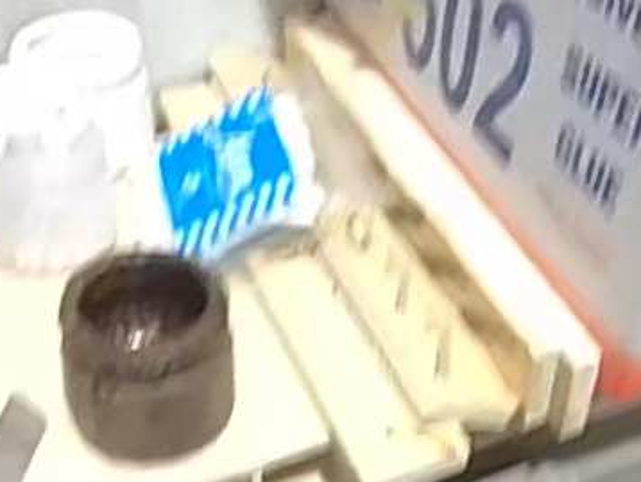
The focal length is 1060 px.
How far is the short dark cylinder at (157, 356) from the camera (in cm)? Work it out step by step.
Edges: (146, 251), (146, 462)
True size ≈ 7.2 cm
Size in the image = 462 - 251 = 211 px
Depth = focal length × true size / size in the image = 1060 × 7.2 / 211 = 36.2 cm
